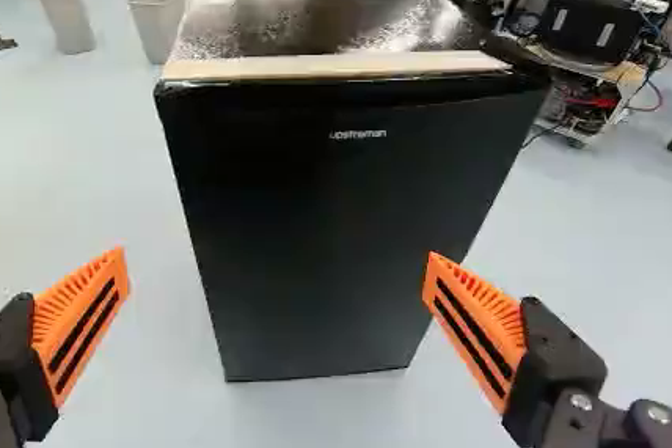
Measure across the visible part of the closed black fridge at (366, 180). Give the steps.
True size ≈ 46.2 cm
Edge pixels: (178, 184), (506, 178)
Size in pixels = √((506 − 178)² + (184 − 178)²) = 328 px
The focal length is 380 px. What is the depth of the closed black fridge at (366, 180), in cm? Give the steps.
Depth = focal length × true size ÷ size in pixels = 380 × 46.2 ÷ 328 = 53.5 cm
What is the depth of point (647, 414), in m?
0.098
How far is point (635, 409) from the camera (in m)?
0.101
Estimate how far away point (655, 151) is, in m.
1.645
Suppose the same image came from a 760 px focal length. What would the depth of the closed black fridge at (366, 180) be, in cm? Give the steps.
Depth = focal length × true size ÷ size in pixels = 760 × 46.2 ÷ 328 = 107.0 cm
